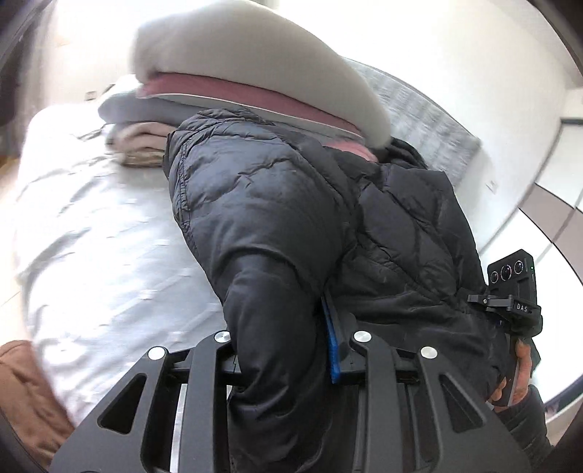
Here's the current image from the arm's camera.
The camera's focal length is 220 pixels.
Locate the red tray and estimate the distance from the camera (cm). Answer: The camera can't see the red tray from here.
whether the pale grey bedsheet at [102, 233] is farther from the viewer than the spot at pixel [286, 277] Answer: yes
